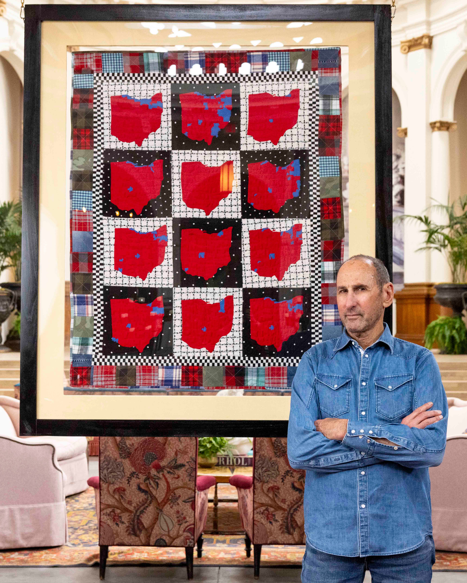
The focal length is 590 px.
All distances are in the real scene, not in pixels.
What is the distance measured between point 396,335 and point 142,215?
27.5ft

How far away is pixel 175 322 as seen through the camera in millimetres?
2281

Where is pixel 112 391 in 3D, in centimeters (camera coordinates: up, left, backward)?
(-38, 46, -226)

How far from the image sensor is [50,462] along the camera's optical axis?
3893 millimetres

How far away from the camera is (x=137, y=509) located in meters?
3.28

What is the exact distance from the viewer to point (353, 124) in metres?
2.27

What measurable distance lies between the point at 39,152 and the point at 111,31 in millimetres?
543

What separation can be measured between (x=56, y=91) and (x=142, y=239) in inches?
25.8

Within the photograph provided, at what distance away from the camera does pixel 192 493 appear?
3.30 metres

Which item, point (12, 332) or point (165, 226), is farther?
point (12, 332)

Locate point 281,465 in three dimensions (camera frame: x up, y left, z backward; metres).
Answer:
(-0.98, -0.27, -3.32)

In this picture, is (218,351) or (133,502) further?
(133,502)

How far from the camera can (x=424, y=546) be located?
162 centimetres

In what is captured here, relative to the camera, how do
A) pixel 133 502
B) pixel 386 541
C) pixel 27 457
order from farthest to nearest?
pixel 27 457 > pixel 133 502 > pixel 386 541

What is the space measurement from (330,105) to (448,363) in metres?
6.18

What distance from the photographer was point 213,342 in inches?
89.6

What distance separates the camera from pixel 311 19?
7.39 ft

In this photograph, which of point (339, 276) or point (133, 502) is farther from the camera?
point (133, 502)

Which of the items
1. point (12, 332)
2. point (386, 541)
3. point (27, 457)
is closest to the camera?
point (386, 541)

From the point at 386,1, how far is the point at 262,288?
8959 millimetres

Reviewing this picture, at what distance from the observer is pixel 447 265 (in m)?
9.79

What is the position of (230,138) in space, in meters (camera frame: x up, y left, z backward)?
(0.60, 0.01, -2.31)

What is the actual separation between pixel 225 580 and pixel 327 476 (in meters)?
2.00
